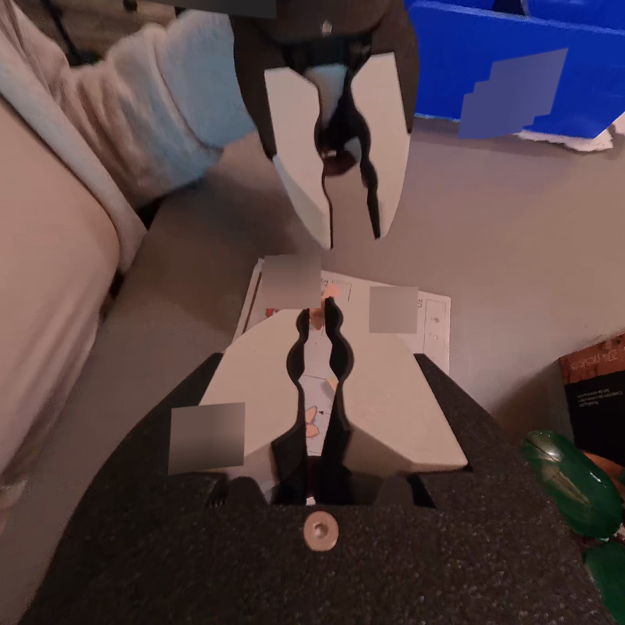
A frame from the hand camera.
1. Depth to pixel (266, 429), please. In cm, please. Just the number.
6.9
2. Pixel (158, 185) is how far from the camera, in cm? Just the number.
29.1
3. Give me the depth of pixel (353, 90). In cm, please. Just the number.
16.2
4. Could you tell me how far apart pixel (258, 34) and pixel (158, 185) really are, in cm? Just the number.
17.9
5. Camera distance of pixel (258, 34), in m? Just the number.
0.157
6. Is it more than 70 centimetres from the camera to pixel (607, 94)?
No.
